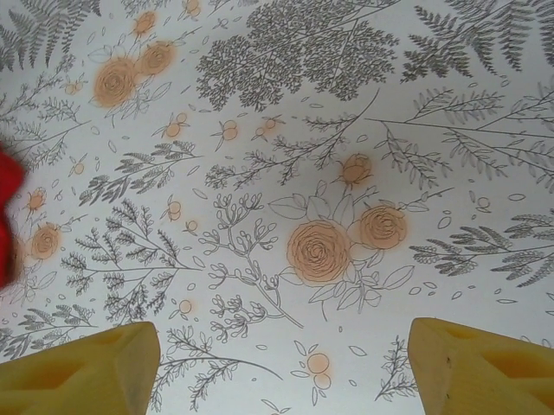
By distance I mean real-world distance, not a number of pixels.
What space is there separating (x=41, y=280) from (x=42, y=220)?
1.90 inches

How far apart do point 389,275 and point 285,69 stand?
0.15 m

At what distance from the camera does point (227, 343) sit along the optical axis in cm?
21.3

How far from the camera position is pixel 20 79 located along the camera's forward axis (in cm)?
31.3

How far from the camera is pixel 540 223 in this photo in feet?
0.58

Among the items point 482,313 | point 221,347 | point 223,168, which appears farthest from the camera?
point 223,168

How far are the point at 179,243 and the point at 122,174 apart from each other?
7.6 centimetres

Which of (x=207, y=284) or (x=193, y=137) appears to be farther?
(x=193, y=137)

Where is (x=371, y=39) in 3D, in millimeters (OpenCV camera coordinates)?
(61, -112, 223)

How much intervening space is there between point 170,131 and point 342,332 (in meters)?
0.18

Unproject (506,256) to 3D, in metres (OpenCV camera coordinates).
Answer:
(0.122, 0.026, 0.180)

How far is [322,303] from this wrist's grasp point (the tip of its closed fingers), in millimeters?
113

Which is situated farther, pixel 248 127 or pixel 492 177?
pixel 248 127

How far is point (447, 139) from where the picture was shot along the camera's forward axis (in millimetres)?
199

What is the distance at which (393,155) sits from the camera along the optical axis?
0.21m

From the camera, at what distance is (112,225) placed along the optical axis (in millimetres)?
254

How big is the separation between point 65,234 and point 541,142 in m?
0.33

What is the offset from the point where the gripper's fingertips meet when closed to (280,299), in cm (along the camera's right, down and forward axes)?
(-0.1, 2.2, 11.6)

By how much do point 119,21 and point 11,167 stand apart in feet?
0.51

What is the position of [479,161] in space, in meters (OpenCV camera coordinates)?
(0.115, -0.026, 0.192)

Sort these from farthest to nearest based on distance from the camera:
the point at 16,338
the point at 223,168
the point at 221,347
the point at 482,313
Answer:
the point at 16,338 > the point at 223,168 > the point at 221,347 > the point at 482,313

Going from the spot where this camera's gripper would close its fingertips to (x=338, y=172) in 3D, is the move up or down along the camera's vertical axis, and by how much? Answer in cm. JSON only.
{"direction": "up", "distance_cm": 5.8}

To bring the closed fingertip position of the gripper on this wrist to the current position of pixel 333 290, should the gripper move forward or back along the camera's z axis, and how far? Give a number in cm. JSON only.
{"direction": "forward", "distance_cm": 10.8}

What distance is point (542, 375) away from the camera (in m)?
0.07

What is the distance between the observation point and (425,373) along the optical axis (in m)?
0.09

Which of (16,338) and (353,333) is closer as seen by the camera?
(353,333)

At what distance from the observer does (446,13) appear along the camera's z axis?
0.697ft
